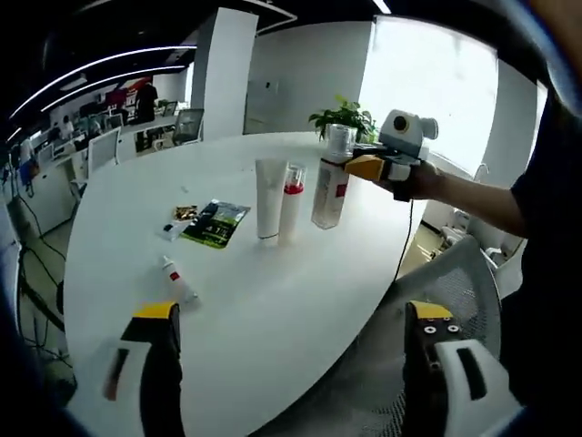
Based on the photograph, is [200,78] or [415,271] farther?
[200,78]

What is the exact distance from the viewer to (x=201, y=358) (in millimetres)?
189

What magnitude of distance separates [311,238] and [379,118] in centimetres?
238.5

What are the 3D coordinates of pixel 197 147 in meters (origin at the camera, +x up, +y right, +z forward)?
(0.392, -0.532, 0.906)

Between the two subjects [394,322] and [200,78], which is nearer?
[394,322]

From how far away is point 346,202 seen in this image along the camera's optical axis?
60.4 cm

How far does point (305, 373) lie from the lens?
0.650 feet

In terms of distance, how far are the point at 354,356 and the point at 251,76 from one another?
13.809ft

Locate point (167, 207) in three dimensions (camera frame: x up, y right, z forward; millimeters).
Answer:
(32, -352, 448)

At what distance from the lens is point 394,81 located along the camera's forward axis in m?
1.722

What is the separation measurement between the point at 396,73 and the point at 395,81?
0.423 feet

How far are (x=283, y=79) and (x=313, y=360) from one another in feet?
11.630

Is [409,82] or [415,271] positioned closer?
[415,271]

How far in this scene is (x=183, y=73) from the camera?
394.3 cm

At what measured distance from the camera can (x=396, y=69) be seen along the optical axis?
5.287ft

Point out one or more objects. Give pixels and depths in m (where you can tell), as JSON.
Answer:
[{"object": "clear bottle", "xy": [330, 187]}, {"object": "white tube", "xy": [270, 198], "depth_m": 0.320}, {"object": "table", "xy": [272, 300], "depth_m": 0.293}]

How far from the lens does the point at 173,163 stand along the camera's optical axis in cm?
69.9

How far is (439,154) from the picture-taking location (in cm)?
173.8
